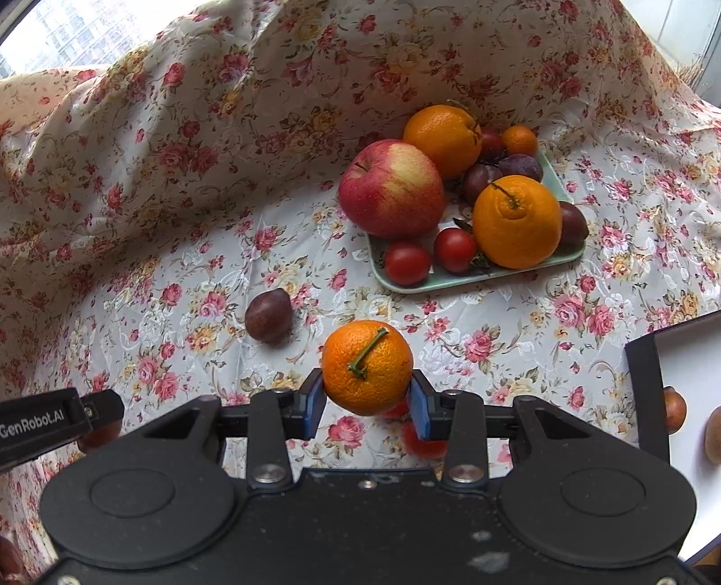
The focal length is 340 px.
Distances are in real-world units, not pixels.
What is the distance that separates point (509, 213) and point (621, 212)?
6.71 inches

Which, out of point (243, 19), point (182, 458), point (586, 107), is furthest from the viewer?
point (586, 107)

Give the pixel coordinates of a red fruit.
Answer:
[423,443]

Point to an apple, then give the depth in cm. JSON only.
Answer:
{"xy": [391, 188], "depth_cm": 20.7}

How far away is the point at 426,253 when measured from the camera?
0.24 m

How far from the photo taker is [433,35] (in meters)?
0.21

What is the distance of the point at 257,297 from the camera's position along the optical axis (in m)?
0.24

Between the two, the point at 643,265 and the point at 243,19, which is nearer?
the point at 243,19

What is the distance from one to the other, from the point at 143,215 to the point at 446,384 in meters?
0.33

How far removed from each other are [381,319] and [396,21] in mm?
236

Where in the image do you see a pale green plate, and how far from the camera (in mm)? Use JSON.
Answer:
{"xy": [454, 281], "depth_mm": 242}

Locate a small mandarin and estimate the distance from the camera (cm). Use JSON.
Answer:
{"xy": [367, 367], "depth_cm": 11.7}

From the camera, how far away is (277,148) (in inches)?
10.81

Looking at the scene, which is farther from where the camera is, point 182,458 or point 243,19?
point 243,19

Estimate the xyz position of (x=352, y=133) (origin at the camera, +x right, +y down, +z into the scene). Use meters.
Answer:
(-0.016, -0.147, 0.280)

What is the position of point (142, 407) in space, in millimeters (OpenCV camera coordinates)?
(-207, 103, 242)

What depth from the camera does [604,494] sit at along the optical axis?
42mm

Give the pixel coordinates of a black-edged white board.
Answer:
(675, 383)

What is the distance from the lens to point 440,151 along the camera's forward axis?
23.8 centimetres

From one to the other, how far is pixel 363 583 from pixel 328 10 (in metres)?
0.30

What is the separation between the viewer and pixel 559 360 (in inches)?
8.54

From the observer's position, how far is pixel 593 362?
211mm
